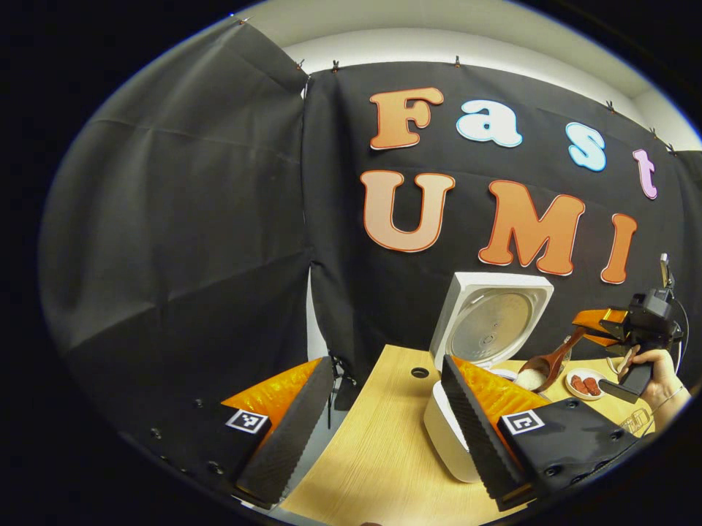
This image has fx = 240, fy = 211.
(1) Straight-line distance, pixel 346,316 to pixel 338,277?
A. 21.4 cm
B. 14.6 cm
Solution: A
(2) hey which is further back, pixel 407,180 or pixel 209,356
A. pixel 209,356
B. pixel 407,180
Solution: B
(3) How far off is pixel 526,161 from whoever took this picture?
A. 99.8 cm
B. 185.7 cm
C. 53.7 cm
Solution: C
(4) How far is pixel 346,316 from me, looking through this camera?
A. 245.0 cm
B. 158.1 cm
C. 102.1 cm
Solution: C
